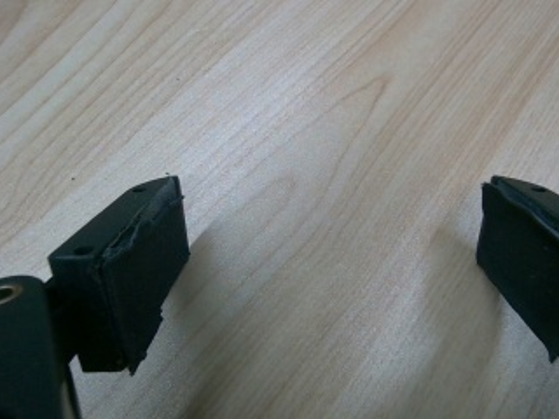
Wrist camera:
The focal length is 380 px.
Looking through the camera, the spot at pixel (451, 381) is about 8.5 centimetres away.
In this photo, of the spot at pixel (439, 339) and the spot at pixel (503, 88), the more distant one is the spot at pixel (503, 88).
The camera sees the spot at pixel (220, 215) at a depth of 10.6 centimetres.
Between the spot at pixel (448, 273) and the spot at pixel (488, 96), the one closer to the camera is the spot at pixel (448, 273).
The vector from the spot at pixel (439, 339) to the spot at pixel (119, 166) has a length of 10.0 centimetres.
Relative to the camera, the spot at pixel (119, 166) sits at a depth of 11.5 centimetres.
The straight-line distance between the spot at pixel (451, 381) and the spot at pixel (448, 273) is 2.6 centimetres.
A straight line from the spot at pixel (220, 215) to the spot at pixel (488, 96) would be 9.4 centimetres long.
